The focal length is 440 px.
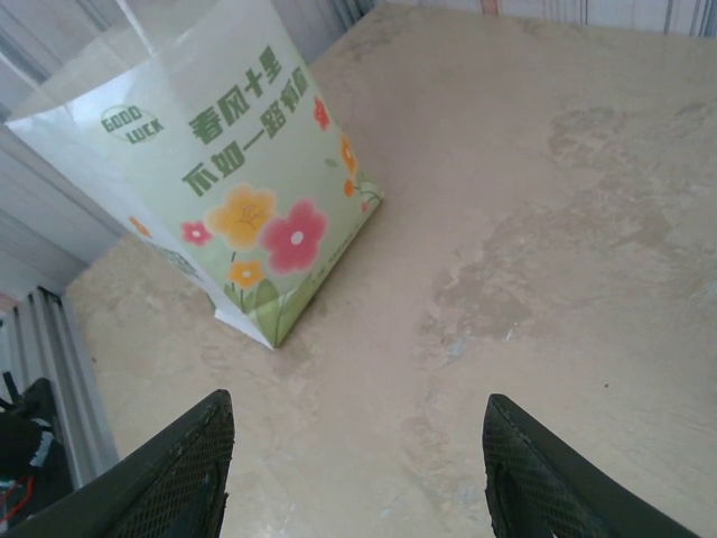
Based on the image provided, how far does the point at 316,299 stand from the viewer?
1.485ft

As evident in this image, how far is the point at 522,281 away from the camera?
369 millimetres

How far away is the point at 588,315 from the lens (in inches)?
13.01

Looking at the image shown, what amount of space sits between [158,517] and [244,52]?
29.9cm

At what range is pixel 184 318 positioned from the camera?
52.0cm

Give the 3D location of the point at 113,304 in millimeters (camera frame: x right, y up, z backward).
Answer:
(-330, -52, -597)

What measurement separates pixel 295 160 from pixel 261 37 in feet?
0.30

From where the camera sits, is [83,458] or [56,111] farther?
[83,458]

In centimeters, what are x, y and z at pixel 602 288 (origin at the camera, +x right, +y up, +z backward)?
(19.0, -1.7, -33.8)

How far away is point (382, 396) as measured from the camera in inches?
14.34

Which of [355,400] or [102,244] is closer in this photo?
[355,400]

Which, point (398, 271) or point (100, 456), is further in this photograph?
point (100, 456)

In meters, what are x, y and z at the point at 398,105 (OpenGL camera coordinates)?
(0.055, 0.210, -0.576)

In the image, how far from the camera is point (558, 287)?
13.88 inches

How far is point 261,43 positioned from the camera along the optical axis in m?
0.31

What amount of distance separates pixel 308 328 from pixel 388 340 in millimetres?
87

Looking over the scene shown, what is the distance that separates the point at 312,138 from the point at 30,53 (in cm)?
47.3

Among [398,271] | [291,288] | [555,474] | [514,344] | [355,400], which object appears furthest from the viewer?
[398,271]

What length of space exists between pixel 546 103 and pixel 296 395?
39.4cm

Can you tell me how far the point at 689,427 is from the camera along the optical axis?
0.883 feet

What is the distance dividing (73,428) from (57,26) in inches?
20.15

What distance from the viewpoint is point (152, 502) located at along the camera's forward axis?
6.5cm

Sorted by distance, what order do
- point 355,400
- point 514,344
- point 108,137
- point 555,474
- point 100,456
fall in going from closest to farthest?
point 555,474
point 108,137
point 514,344
point 355,400
point 100,456
